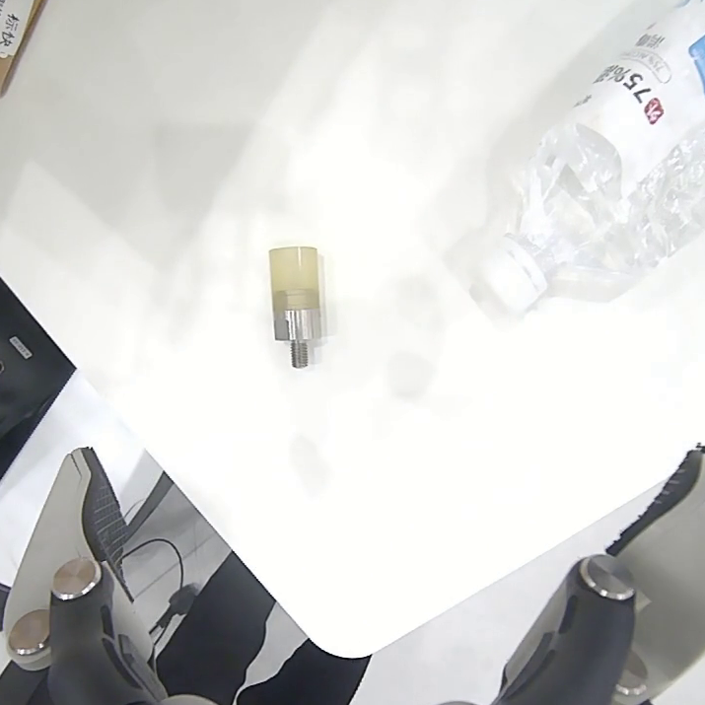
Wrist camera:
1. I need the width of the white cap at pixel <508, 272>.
1.3 inches
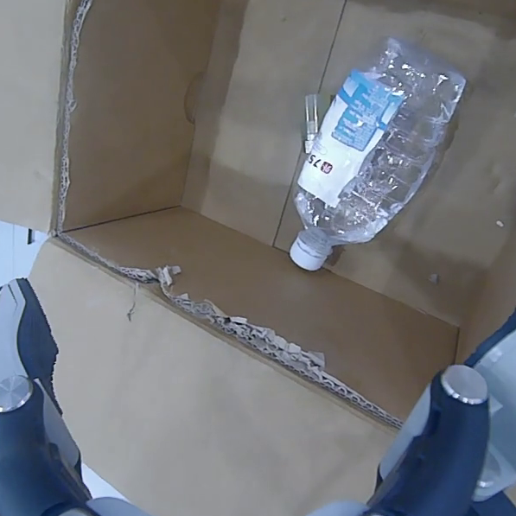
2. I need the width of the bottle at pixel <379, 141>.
3.3 inches
